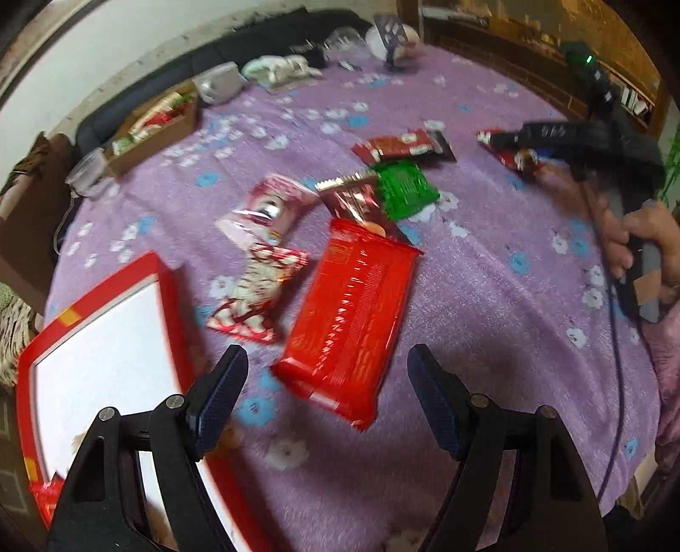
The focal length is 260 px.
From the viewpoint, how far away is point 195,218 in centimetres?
21.5

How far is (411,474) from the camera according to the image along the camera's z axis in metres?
0.102

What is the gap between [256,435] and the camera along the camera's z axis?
0.402 feet

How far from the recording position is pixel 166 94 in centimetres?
42.6

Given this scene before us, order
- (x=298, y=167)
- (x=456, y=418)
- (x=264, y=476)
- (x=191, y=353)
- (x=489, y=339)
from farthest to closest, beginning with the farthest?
(x=298, y=167)
(x=191, y=353)
(x=489, y=339)
(x=264, y=476)
(x=456, y=418)

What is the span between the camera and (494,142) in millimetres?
188

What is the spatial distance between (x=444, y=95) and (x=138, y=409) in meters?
0.500

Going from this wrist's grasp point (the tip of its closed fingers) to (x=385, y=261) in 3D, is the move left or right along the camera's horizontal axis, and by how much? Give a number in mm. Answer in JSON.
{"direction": "right", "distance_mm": 34}

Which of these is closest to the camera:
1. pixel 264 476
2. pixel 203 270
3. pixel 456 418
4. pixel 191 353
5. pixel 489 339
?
pixel 456 418

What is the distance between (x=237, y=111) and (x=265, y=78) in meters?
0.138

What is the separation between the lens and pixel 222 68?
13.51 inches

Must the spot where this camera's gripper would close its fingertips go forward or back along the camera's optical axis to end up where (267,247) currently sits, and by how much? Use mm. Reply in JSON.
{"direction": "forward", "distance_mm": 43}

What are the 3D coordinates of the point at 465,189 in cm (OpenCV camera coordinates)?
(11.7, -7.6, 19.2)

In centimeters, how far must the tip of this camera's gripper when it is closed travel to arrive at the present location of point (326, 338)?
0.5

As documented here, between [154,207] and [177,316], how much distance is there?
0.157 meters

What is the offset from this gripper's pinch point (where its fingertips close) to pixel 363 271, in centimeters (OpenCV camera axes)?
(2.0, -3.9, 1.6)

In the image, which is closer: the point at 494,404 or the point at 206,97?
the point at 494,404

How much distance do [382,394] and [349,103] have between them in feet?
1.092

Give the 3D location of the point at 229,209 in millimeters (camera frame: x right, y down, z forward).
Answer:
(-86, -61, 214)

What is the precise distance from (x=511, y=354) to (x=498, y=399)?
0.028 m

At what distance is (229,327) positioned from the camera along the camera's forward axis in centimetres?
14.1

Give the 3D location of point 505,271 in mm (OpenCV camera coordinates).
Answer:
(122, -5, 150)

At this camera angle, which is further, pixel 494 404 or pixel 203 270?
pixel 203 270

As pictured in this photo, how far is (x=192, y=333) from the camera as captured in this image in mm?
160

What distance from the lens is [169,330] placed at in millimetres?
135

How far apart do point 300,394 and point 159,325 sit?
116 millimetres

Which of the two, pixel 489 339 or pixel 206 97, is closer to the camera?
pixel 489 339
